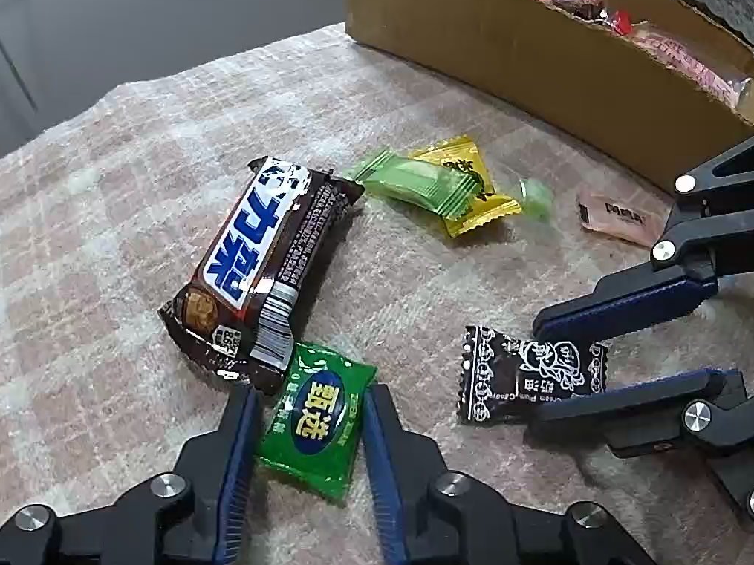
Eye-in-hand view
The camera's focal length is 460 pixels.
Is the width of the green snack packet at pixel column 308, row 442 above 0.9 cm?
Yep
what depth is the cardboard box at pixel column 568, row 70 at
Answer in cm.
It's about 15.9 cm away.
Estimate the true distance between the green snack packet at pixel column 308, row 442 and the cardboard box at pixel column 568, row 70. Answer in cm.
Roughly 17.9 cm.
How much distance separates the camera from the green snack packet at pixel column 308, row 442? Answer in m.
0.112 m or so.
